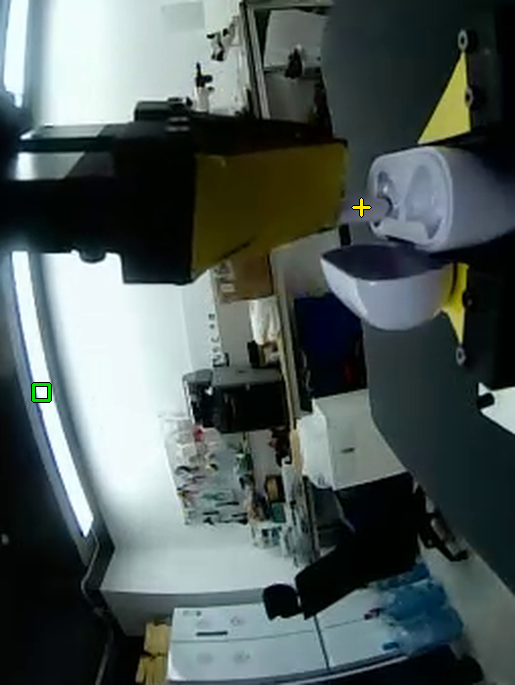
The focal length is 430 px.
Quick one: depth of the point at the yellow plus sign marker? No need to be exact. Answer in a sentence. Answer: The range from the camera to the point at the yellow plus sign marker is 0.1 metres.
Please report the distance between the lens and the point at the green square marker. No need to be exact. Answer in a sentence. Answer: The estimated depth of the point at the green square marker from the camera is 2.9 metres.
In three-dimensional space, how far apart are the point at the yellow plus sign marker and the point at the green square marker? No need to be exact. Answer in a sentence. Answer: The vector from the point at the yellow plus sign marker to the point at the green square marker has a length of 3.2 metres.
